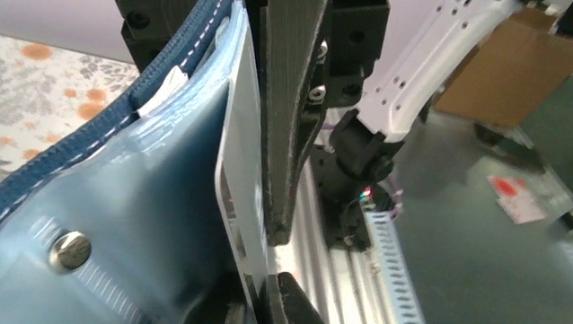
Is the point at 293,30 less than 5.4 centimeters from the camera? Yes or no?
No

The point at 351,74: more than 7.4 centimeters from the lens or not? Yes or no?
Yes

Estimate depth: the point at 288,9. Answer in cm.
11.7 centimeters

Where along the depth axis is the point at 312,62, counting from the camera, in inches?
4.6 inches

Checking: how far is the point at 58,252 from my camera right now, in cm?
5.9 centimeters

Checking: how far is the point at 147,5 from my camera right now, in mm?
128 millimeters

